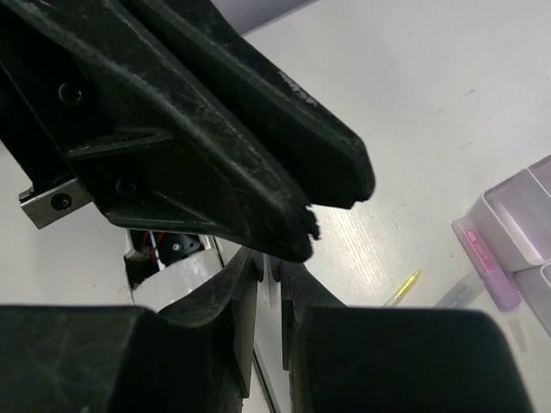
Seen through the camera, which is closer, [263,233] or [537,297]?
[263,233]

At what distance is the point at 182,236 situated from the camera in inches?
20.21

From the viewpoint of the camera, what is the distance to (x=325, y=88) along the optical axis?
1.807 ft

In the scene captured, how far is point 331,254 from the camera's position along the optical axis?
466 mm

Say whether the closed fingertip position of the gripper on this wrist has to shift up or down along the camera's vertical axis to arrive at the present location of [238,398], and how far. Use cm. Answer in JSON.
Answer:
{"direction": "down", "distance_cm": 2.6}

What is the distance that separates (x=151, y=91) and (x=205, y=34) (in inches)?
0.82

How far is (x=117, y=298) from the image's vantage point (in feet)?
1.70

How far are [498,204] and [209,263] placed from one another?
394mm

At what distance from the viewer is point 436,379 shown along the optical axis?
1.16 inches

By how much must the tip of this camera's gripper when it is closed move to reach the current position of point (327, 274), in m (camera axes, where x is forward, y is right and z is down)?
(0.309, 0.066, 0.077)

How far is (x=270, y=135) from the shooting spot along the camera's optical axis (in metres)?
0.07

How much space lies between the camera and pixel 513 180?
37.6 cm

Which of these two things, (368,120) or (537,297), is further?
(368,120)

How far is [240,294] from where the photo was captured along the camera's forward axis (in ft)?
0.29

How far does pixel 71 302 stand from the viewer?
532 millimetres

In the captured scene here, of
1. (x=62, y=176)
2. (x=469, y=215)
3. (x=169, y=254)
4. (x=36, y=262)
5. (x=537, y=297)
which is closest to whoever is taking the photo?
(x=62, y=176)

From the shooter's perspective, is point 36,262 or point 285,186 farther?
point 36,262

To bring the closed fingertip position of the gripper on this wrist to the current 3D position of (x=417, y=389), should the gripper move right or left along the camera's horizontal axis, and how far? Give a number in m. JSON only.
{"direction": "right", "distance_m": 0.018}

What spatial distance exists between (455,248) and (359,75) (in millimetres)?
304

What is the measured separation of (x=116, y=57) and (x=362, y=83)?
1.707 ft

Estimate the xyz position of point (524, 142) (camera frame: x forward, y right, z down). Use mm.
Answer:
(454, 328, -84)

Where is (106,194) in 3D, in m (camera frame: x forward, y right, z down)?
(0.109, -0.057, -0.003)

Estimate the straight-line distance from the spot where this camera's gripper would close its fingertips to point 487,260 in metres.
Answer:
0.36

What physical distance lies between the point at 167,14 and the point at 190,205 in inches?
1.89

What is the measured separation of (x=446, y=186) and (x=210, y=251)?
34.6 cm

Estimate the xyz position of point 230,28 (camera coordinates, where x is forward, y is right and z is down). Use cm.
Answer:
(8.2, -1.3, -4.3)

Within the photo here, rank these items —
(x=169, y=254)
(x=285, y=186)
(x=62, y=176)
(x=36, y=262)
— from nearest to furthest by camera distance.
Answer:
(x=285, y=186) < (x=62, y=176) < (x=169, y=254) < (x=36, y=262)
